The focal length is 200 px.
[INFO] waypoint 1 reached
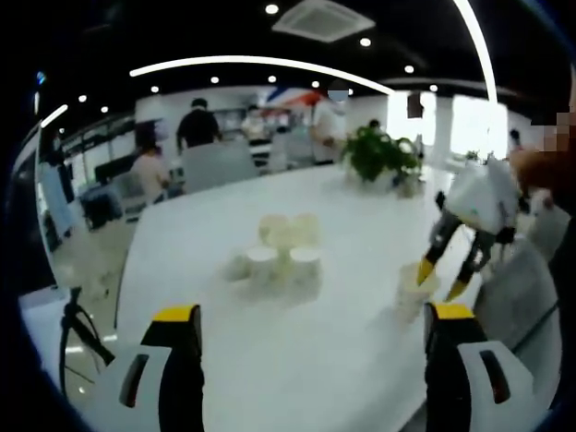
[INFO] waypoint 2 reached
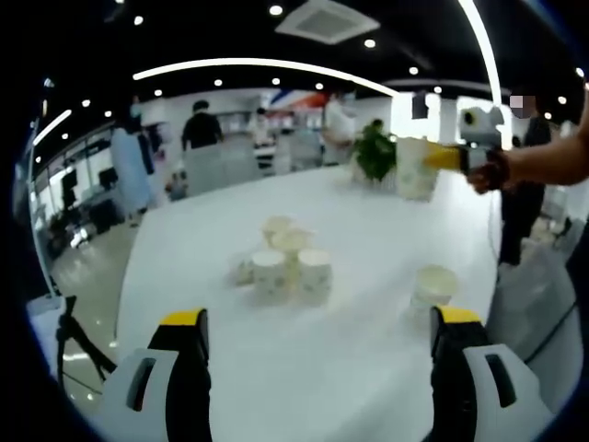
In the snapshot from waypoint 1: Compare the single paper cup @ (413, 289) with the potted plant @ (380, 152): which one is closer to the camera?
single paper cup
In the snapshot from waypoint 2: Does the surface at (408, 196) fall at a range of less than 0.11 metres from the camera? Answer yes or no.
No.
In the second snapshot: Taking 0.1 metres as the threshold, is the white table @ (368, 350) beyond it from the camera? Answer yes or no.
Yes.
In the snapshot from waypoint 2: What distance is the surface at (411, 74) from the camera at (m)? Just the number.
3.358
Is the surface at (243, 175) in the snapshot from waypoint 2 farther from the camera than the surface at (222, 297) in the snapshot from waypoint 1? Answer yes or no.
Yes.
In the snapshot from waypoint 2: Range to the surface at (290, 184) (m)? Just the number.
0.977
